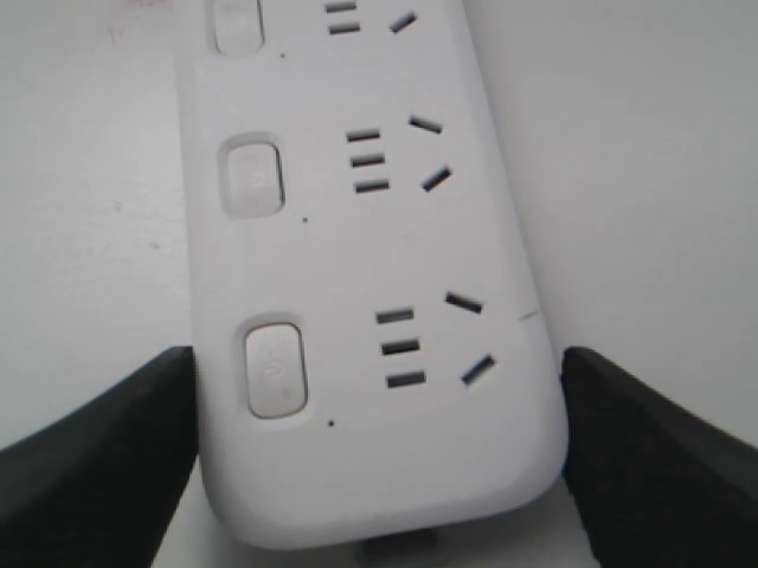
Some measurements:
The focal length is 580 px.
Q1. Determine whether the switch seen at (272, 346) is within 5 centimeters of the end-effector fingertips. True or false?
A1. True

